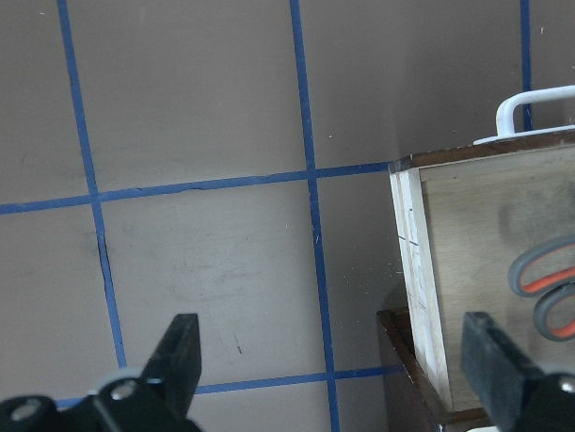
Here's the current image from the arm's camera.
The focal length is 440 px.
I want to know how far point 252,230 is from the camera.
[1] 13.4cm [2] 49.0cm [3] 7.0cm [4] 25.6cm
2
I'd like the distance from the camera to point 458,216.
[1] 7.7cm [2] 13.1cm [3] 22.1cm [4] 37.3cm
4
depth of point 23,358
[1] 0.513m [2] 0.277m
1
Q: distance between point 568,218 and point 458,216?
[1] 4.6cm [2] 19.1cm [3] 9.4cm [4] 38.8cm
3
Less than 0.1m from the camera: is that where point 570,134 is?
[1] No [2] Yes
1
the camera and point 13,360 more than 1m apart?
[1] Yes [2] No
2
